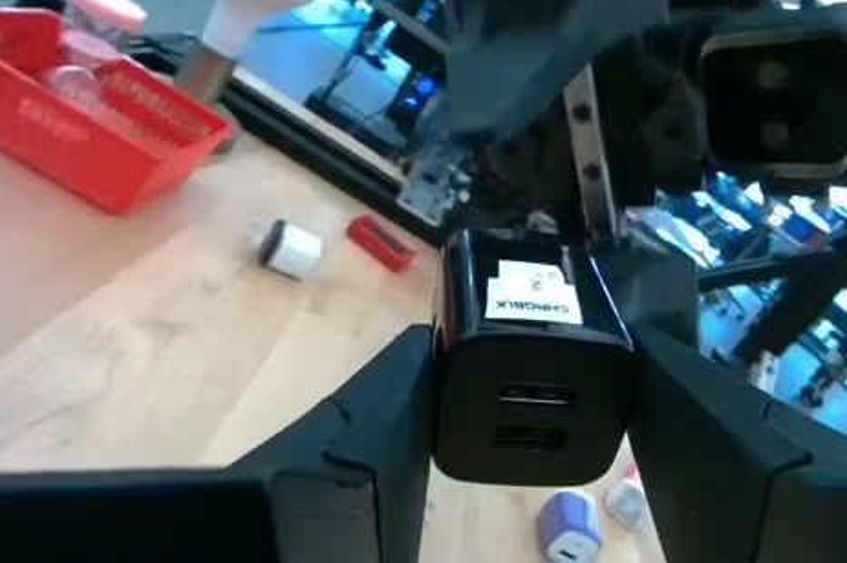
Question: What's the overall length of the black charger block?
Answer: Best guess, 4.6 centimeters.

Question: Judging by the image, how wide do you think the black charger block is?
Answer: It's about 3.0 centimeters across.

